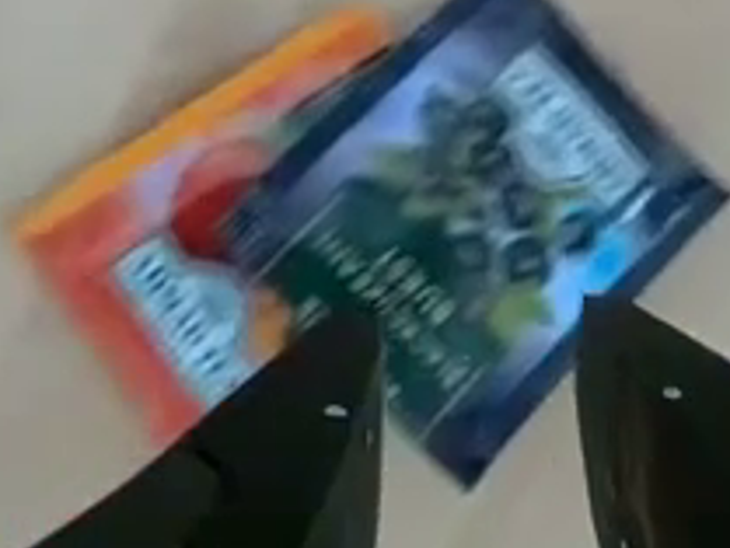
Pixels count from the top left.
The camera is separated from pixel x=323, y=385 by 9 cm.
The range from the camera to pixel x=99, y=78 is 20 cm.
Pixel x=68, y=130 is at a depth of 20 cm.
